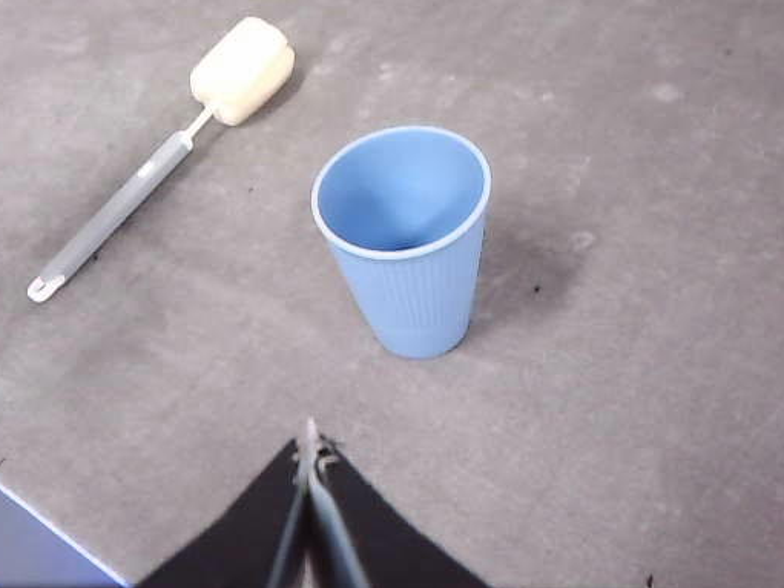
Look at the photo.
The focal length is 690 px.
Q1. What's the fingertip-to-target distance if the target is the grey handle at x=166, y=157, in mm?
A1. 413

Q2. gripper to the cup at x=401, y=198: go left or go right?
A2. right

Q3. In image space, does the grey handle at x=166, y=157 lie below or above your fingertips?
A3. above

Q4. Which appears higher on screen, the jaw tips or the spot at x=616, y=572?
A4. the jaw tips

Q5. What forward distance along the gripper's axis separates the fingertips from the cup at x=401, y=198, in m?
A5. 0.243

